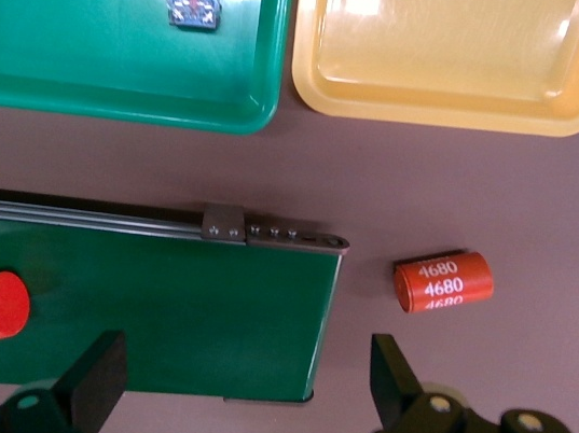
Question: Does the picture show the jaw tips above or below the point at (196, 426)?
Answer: above

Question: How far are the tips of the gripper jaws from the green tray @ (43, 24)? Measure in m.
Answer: 0.292 m

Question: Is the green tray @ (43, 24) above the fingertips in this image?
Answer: yes

